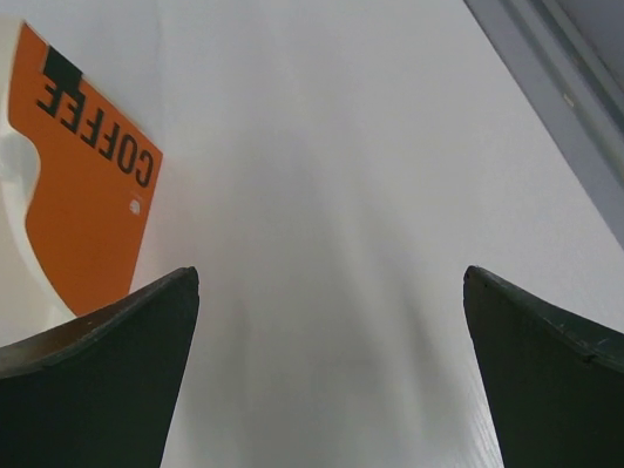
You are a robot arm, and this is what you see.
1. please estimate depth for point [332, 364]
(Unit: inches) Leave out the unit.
9.8
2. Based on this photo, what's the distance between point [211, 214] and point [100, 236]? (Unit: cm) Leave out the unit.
6.6
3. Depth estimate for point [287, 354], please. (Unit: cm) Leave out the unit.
25.5
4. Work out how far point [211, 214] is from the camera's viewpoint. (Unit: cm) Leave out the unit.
29.7
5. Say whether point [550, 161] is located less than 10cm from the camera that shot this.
No.
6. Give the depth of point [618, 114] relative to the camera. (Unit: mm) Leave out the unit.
281
